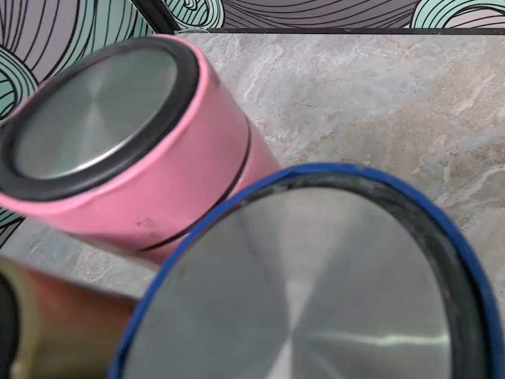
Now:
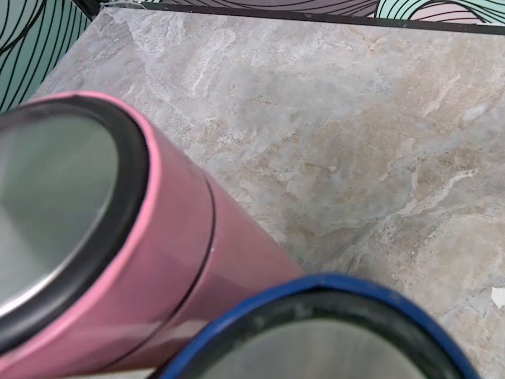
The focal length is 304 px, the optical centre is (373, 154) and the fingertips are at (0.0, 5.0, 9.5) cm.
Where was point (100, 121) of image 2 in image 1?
[168, 50]
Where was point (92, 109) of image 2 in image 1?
[164, 42]
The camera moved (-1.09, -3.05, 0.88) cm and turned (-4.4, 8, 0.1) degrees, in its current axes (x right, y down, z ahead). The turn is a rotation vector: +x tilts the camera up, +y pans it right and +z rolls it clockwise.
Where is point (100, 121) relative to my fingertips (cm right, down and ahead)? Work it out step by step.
In image 1: (168, 50)
Lens distortion: small
Corrected for the turn = (168, 50) rotated by (4.4, -8, -0.1) degrees = (91, 9)
Parallax in y = 9 - 121 = -112 px
Pixels from centre = 9 - 154 = -145 px
Depth = (focal length * move down - pixels from centre * move ahead) / parallax = (304 * (-3.05) - (-145) * 0.88) / (-112) = (-927.2 - (-127.6)) / (-112) = -799.6 / (-112) = 7.1 cm
Right of the camera = (x - centre x) * depth / focal length = (100 - 373) * 7.1 / 304 = -6.4 cm
Down from the camera = (y - centre y) * depth / focal length = (121 - 154) * 7.1 / 304 = -0.8 cm
From the fingertips = (right, down, depth) - fingertips = (-6.4, -0.8, 7.1) - (0.0, 5.0, 9.5) = (-6.4, -5.8, -2.4) cm
Is that point where the fingertips would close? no
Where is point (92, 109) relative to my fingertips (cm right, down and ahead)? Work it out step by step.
In image 1: (164, 42)
Lens distortion: small
Corrected for the turn = (164, 42) rotated by (4.4, -8, -0.1) degrees = (85, 0)
Parallax in y = 0 - 109 = -109 px
Pixels from centre = 0 - 154 = -154 px
Depth = (focal length * move down - pixels from centre * move ahead) / parallax = (304 * (-3.05) - (-154) * 0.88) / (-109) = (-927.2 - (-135.52)) / (-109) = -791.68 / (-109) = 7.3 cm
Right of the camera = (x - centre x) * depth / focal length = (92 - 373) * 7.3 / 304 = -6.7 cm
Down from the camera = (y - centre y) * depth / focal length = (109 - 154) * 7.3 / 304 = -1.1 cm
From the fingertips = (right, down, depth) - fingertips = (-6.7, -1.1, 7.3) - (0.0, 5.0, 9.5) = (-6.7, -6.1, -2.2) cm
Is that point where the fingertips would close? no
